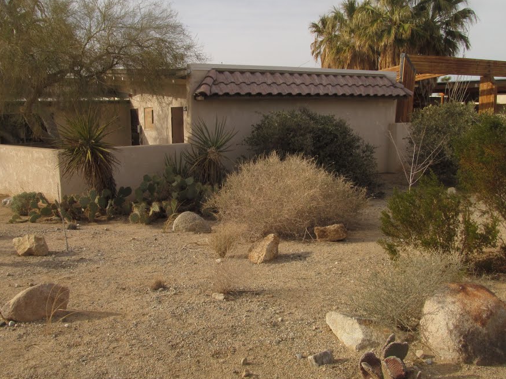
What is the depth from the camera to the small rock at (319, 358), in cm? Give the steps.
Edge pixels: (309, 361), (333, 354)
Real span parallel to the image plane ≈ 19.6 cm
Span in pixels = √((333 − 309)² + (361 − 354)²) = 25 px
Focal length ≈ 530 px
Distance from the camera = focal length × real span / span in pixels = 530 × 19.6 / 25 = 415.5 cm
